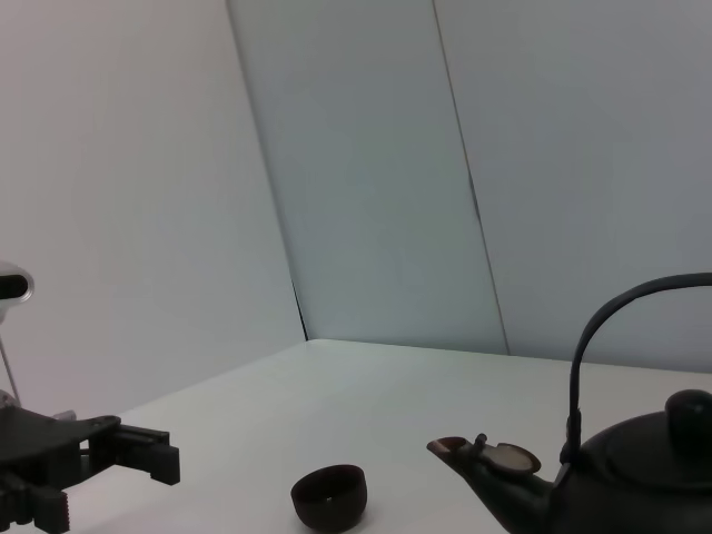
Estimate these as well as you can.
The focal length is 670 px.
Of the two, the spot at (634,316) and the teacup, which one is farther back?
the spot at (634,316)
Give a pixel on the spout, and its distance along the optical axis in cm.
(478,454), 30.5 centimetres
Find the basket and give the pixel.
not found
Who's closer to the camera, the spot at (285,493) or the spot at (550,236)?
the spot at (285,493)
Estimate the distance that separates the spot at (367,120) and the spot at (60,165).
38.1 centimetres
